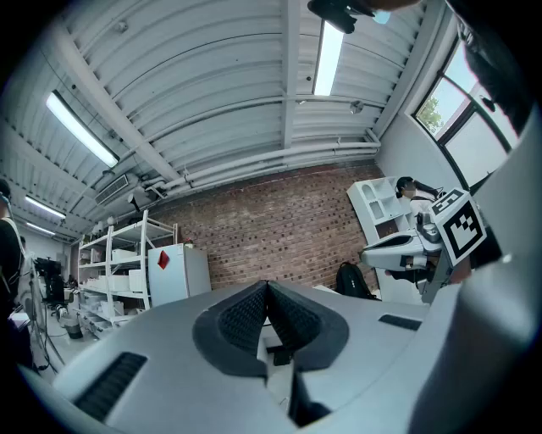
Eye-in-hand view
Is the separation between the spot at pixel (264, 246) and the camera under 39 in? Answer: No.
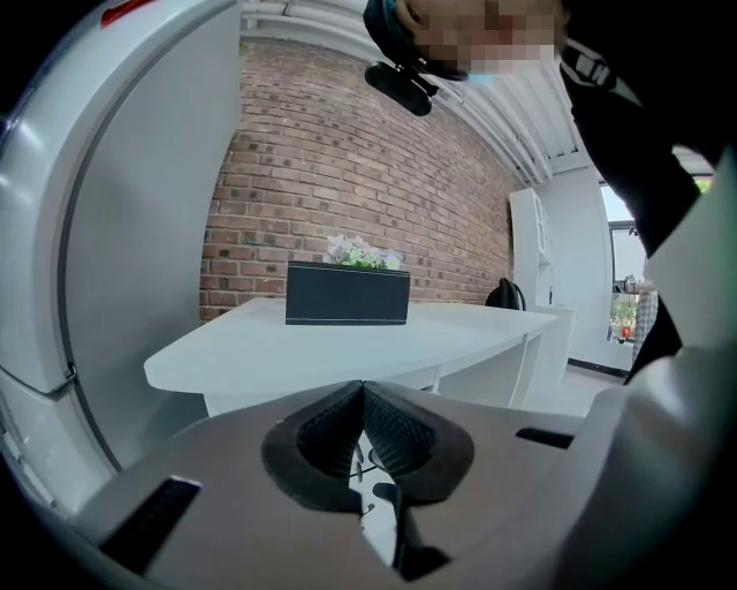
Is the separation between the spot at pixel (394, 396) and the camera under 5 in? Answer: Yes.
